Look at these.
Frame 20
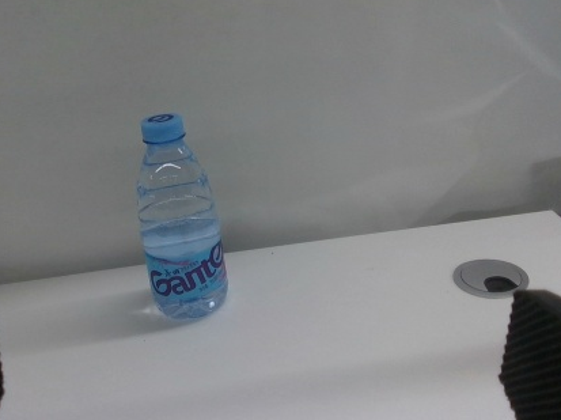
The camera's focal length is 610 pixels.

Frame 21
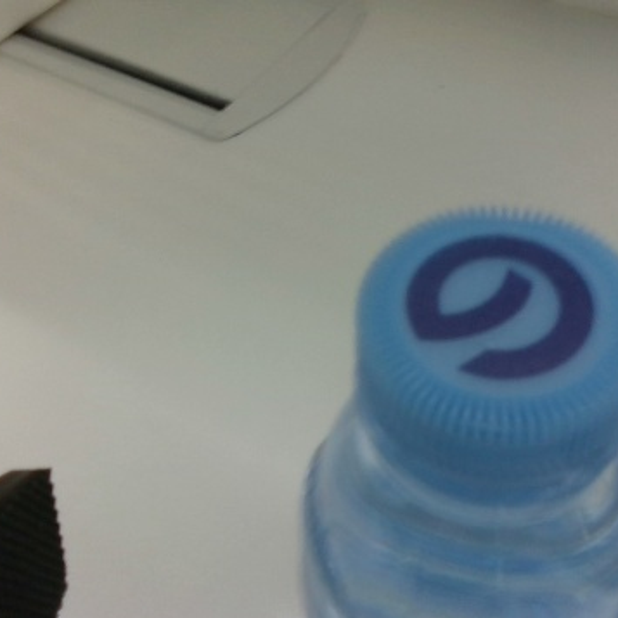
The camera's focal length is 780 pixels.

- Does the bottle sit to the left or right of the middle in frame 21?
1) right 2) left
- 1) right
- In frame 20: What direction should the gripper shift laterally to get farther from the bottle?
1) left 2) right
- 2) right
